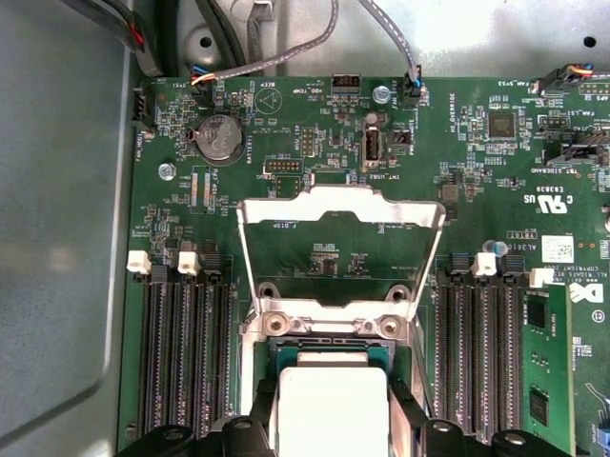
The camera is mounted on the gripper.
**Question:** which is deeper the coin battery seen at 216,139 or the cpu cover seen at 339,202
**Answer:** The coin battery sits farther back.

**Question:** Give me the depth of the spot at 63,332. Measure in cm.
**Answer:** Somewhere near 13.0 cm.

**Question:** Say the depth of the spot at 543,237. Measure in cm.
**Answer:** Looks like 15.9 cm.

